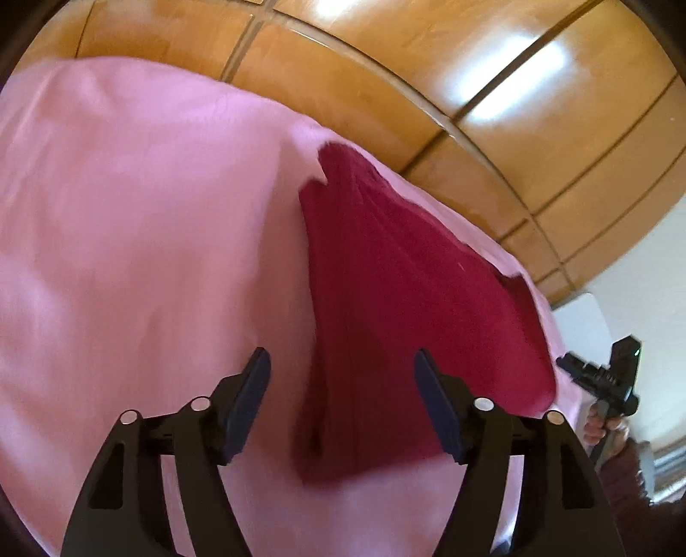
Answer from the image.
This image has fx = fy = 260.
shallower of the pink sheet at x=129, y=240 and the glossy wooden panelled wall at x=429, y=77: pink sheet
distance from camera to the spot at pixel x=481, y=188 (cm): 54.8
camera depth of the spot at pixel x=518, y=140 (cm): 42.3
